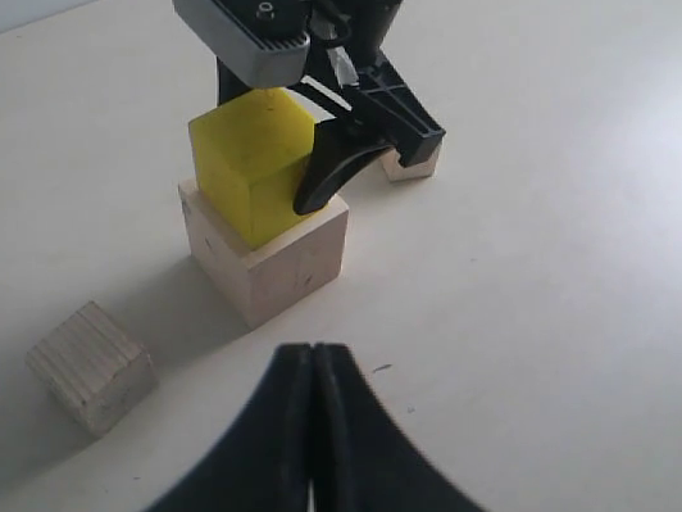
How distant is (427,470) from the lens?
0.08 meters

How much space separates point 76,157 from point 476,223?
1.071ft

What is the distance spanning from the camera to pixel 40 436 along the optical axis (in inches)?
14.97

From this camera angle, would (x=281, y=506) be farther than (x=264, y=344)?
No

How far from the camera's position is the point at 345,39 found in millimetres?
293

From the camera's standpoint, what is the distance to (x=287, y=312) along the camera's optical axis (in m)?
0.44

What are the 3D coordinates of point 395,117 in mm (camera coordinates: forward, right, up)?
(296, 26, 65)

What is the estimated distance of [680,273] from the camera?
19.03 inches

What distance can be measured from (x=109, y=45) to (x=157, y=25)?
53mm

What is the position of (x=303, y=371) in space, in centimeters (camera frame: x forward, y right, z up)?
(10.4, -0.6, -1.9)

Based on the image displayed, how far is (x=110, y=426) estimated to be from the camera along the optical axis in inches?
15.15

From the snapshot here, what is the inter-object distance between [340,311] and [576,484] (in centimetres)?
17.7

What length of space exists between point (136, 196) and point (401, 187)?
8.32 inches

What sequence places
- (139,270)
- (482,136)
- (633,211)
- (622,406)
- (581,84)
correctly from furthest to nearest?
(581,84), (482,136), (633,211), (139,270), (622,406)

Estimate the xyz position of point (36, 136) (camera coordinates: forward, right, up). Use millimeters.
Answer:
(515, -254, 100)

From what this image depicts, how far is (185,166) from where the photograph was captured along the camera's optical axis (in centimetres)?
50.8

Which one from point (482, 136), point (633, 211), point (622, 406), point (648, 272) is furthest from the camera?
point (482, 136)

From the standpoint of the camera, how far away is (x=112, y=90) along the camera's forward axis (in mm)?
553

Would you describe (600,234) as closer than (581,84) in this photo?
Yes

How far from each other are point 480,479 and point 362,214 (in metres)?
0.20

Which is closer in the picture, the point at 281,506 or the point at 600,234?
the point at 281,506

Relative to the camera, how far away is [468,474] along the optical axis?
390mm

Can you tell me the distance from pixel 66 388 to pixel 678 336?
39.8 centimetres
